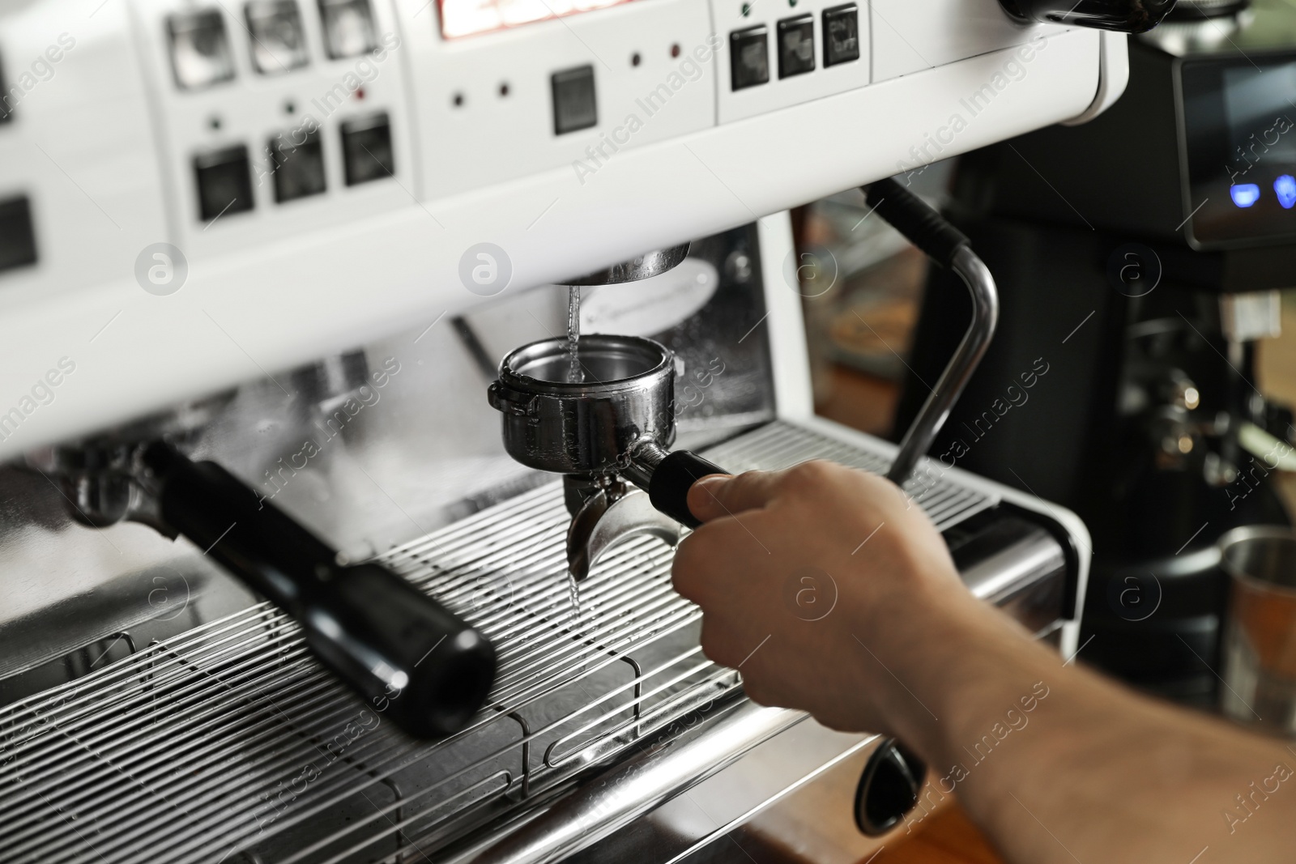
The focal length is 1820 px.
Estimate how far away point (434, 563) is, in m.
0.82
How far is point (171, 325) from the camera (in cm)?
53.0
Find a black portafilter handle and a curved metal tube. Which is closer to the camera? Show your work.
Black portafilter handle: pixel (334, 600), depth ~ 53.9 cm
Curved metal tube: pixel (954, 368), depth ~ 80.1 cm
Comparison: 53.9 < 80.1
Closer: black portafilter handle
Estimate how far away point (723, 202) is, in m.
0.63
